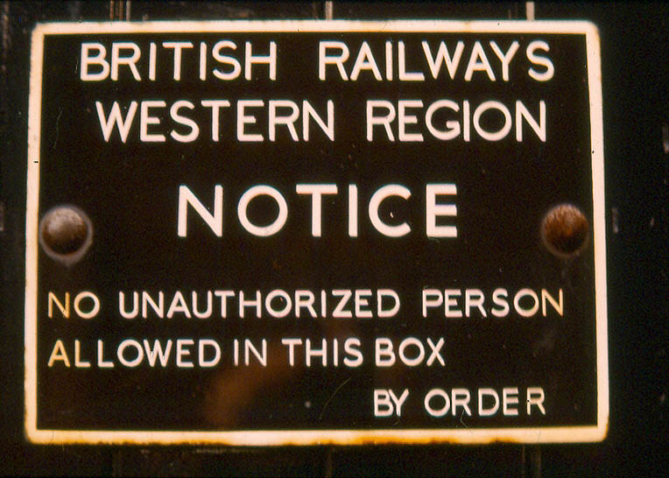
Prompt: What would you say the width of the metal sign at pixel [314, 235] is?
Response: approximately 10.7 in

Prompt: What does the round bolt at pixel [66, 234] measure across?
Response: approximately 1.0 in

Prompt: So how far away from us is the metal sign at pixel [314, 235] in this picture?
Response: approximately 15.4 in

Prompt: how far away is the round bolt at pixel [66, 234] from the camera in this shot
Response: approximately 15.3 in

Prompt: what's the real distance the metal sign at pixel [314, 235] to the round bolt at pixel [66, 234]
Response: approximately 4.6 in

